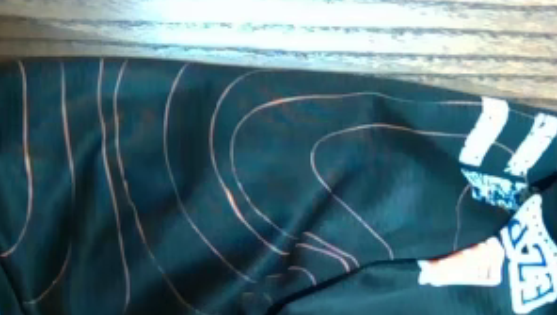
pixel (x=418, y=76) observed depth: 0.19 m
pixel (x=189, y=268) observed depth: 0.17 m
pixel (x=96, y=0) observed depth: 0.16 m
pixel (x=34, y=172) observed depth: 0.15 m
